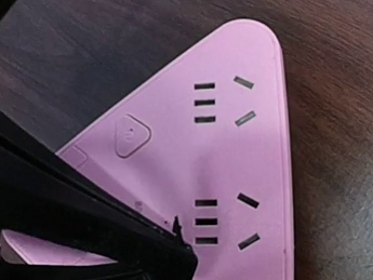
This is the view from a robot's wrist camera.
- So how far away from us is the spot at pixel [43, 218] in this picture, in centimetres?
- 7 centimetres
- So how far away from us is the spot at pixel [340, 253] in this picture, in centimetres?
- 13 centimetres
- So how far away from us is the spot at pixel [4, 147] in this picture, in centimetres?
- 8 centimetres
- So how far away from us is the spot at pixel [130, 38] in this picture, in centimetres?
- 19 centimetres
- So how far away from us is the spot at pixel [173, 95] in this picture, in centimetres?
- 13 centimetres
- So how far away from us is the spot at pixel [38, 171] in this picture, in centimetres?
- 8 centimetres
